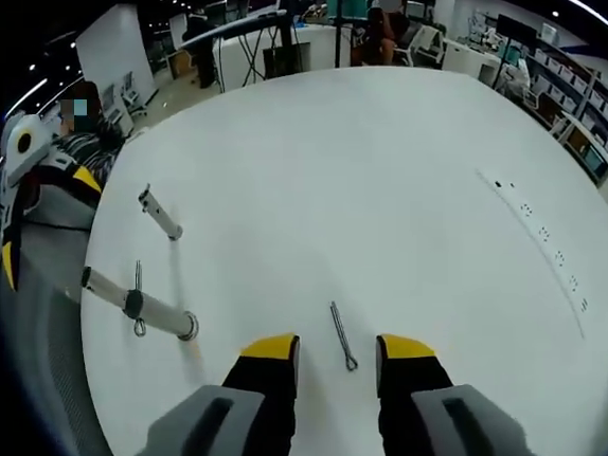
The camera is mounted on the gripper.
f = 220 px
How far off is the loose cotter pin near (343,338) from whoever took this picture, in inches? 5.6
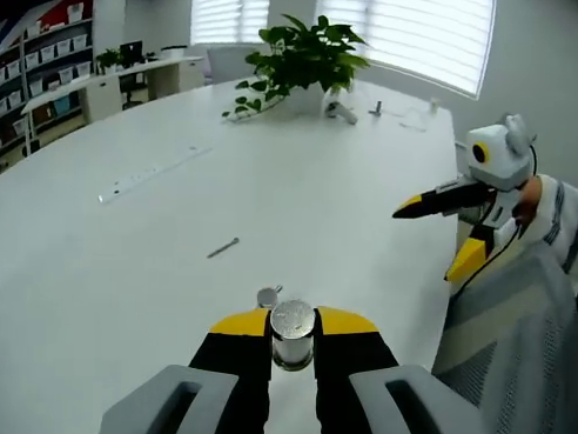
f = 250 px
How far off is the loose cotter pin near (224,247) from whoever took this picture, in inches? 13.5
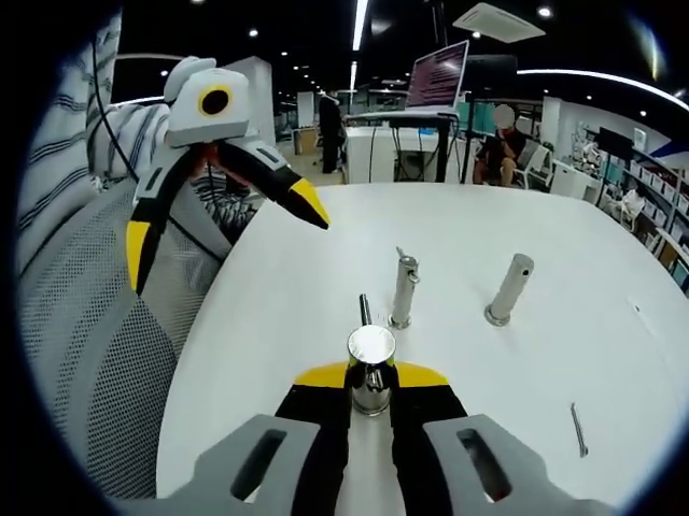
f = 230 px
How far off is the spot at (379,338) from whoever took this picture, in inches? 3.6
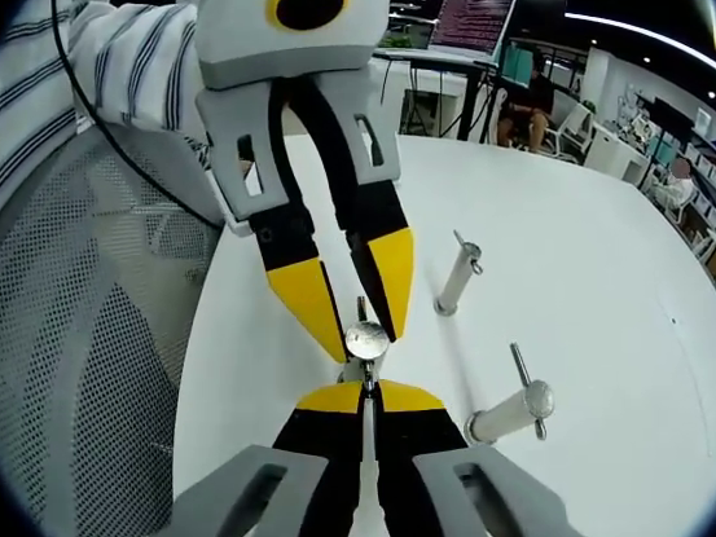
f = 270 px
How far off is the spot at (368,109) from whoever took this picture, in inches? 4.3
